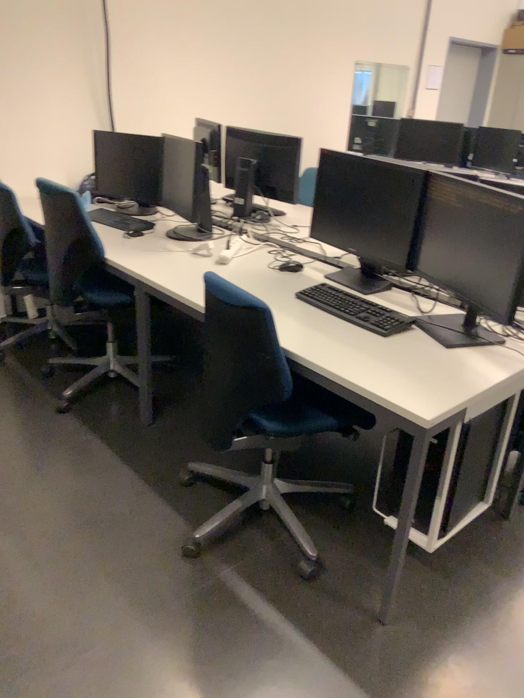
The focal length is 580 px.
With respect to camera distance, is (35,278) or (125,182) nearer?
(35,278)

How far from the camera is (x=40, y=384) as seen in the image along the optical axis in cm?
292

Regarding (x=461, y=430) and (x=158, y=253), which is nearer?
(x=461, y=430)

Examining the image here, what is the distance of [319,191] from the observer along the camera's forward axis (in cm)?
241

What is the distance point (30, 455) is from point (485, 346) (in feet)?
5.98

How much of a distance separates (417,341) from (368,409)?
0.32m

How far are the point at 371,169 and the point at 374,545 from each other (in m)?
1.38

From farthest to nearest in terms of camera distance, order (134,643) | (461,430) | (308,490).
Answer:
1. (308,490)
2. (461,430)
3. (134,643)

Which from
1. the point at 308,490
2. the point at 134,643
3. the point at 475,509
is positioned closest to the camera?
the point at 134,643

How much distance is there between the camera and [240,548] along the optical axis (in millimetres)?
2000

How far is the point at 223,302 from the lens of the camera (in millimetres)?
1659

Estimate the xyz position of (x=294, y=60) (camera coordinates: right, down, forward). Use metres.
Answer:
(0.26, -2.20, 4.51)

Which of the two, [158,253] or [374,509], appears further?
[158,253]

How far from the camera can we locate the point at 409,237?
210 cm

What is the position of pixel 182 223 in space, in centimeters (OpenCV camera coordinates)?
(-43, -65, 317)

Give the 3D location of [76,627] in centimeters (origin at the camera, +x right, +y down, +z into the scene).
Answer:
(-53, 83, 167)

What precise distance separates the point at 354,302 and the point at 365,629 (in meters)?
1.11

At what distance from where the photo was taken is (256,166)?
3305 millimetres

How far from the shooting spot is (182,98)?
13.3 ft

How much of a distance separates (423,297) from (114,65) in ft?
8.42

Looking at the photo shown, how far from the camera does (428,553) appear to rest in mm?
2014

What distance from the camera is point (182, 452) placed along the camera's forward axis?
8.16 feet

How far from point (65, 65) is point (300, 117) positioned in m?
1.98
